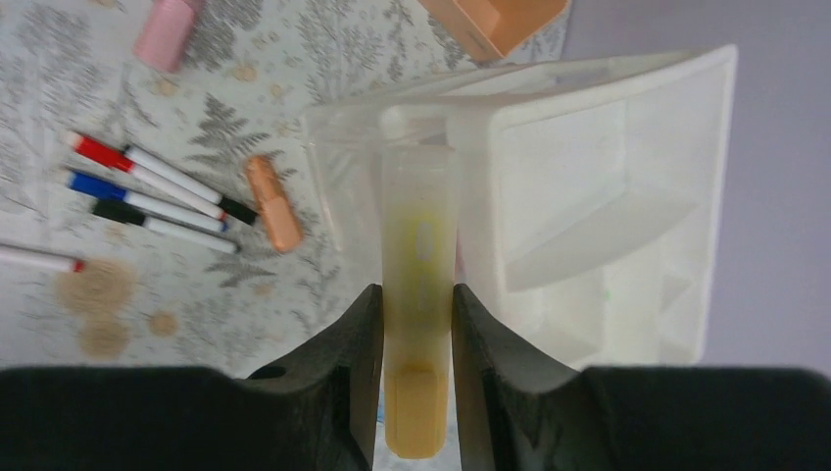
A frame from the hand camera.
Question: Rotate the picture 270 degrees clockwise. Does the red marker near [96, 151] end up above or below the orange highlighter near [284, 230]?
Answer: Below.

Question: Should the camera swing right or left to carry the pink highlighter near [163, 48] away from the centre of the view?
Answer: Right.

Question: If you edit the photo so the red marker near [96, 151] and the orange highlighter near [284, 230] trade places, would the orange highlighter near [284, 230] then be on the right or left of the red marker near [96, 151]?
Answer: Left.

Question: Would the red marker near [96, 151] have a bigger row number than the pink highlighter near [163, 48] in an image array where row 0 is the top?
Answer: Yes.

